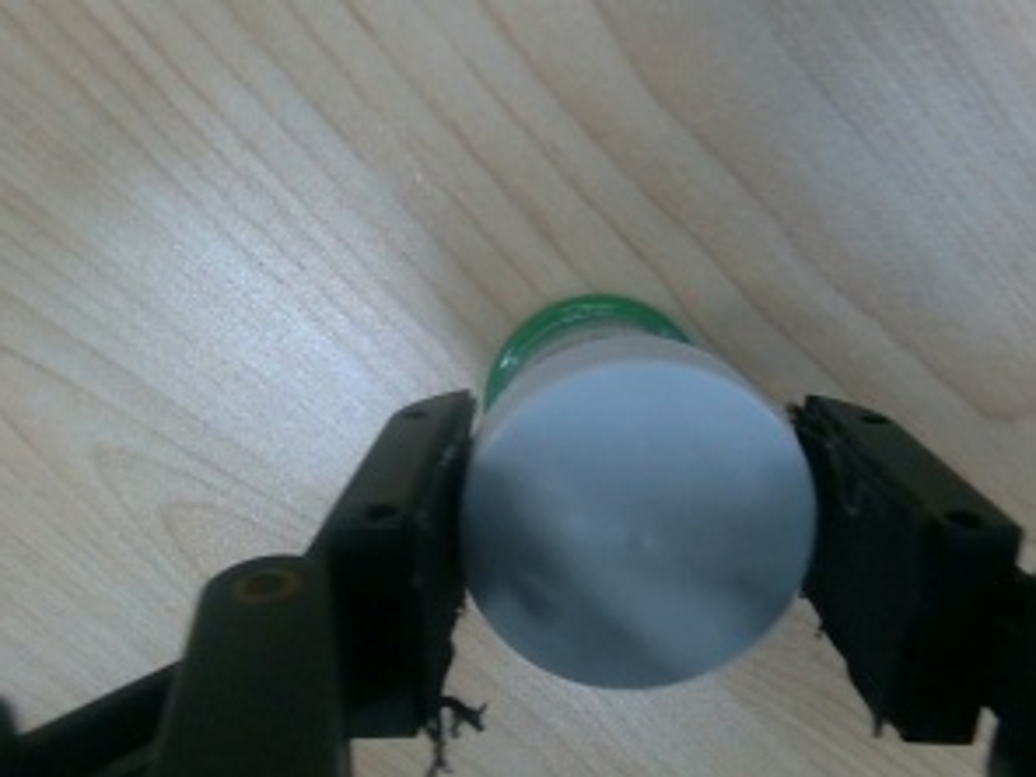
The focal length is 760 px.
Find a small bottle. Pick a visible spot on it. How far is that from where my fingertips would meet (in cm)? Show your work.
Where the fingertips would meet: pixel (618, 478), depth ≈ 11.2 cm
Small bottle: pixel (631, 509), depth ≈ 8.4 cm
Forward = object depth - fingertip depth = 8.4 - 11.2 = -2.8 cm
Right of the fingertips ≈ -0.1 cm
Down from the fingertips ≈ 0.1 cm
Total distance = √(forward² + right² + down²) = √((-2.8)² + (-0.1)² + 0.1²) = 2.8 cm
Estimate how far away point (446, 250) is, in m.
0.12
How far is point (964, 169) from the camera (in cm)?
12.4
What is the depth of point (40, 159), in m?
0.12
